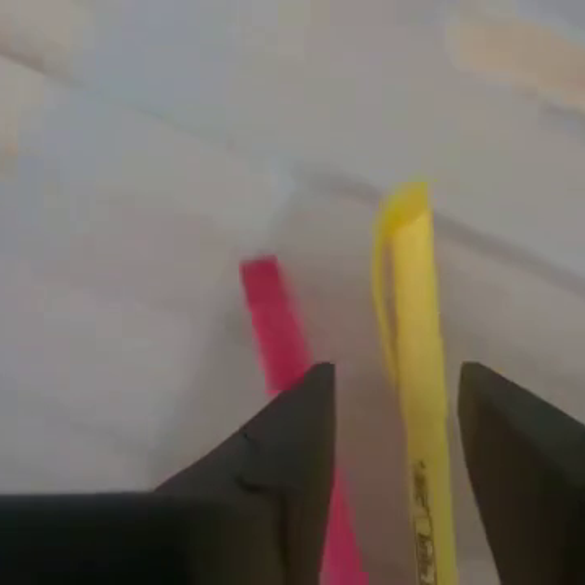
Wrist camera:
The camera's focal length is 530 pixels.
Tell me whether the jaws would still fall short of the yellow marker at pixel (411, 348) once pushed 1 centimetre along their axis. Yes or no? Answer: Yes
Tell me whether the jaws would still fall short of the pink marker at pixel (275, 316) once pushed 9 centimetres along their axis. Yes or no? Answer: No
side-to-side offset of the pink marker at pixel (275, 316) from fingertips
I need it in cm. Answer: Left by 3.2 centimetres
